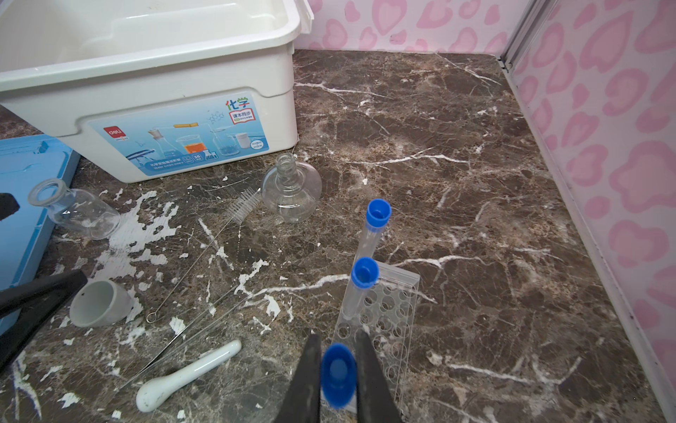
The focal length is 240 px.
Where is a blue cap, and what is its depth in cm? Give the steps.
Pixel: (379, 212)
Opposite edges: (379, 198), (379, 227)
Span in the image = 227 - 198 = 29 px
True span: about 1.8 cm
Distance = focal length * true span / span in the image = 240 * 1.8 / 29 = 14.9 cm
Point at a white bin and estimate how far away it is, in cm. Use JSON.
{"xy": [127, 77], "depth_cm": 23.3}
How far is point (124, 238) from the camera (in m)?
0.321
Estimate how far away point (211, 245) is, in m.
0.317
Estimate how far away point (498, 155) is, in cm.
39.0
